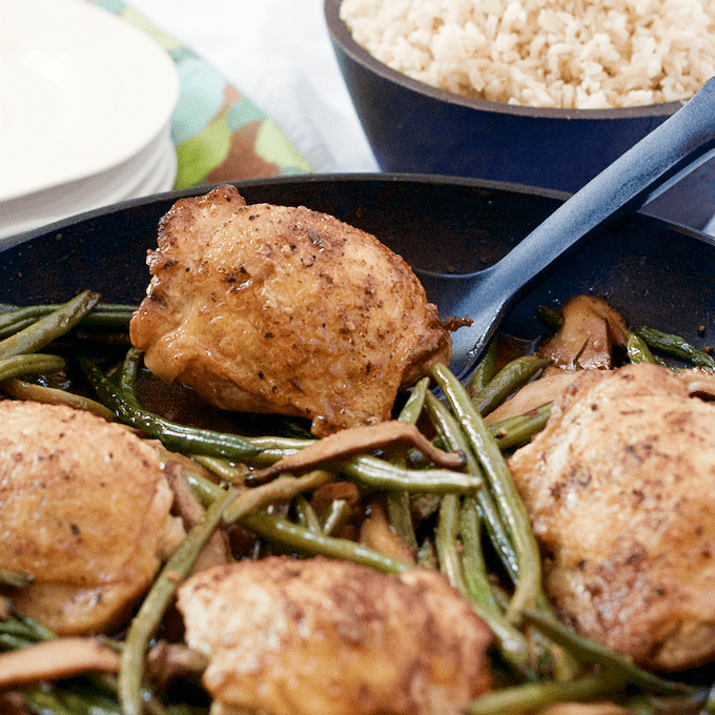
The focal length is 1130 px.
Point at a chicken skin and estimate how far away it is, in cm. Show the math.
Location: (285, 312)
Edges: (149, 268), (446, 360)
Span in pixels = √((446 - 149)² + (360 - 268)²) = 311 px
Actual span ≈ 10.5 cm
Depth = focal length × actual span / span in pixels = 1130 × 10.5 / 311 = 38.2 cm
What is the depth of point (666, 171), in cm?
41.1
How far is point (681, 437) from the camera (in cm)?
32.1
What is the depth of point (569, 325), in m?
0.431
